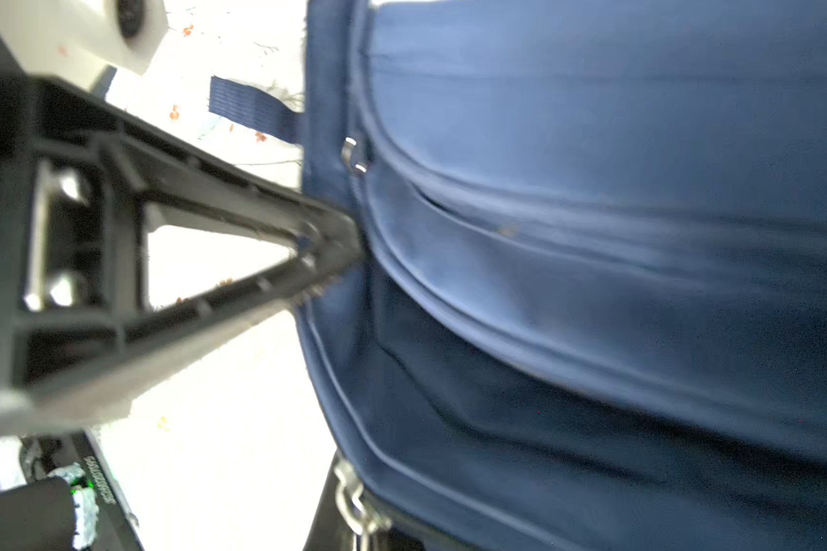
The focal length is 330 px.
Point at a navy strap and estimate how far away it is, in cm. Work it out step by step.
Pixel: (242, 103)
Opposite edges: (249, 127), (263, 91)
Size in the image = √((263 - 249)² + (127 - 91)²) = 39 px
Real size ≈ 2.6 cm
Depth = focal length · real size / size in the image = 330 · 2.6 / 39 = 22.0 cm
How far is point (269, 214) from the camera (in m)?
0.09
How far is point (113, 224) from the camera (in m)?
0.07
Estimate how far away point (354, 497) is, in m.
0.07
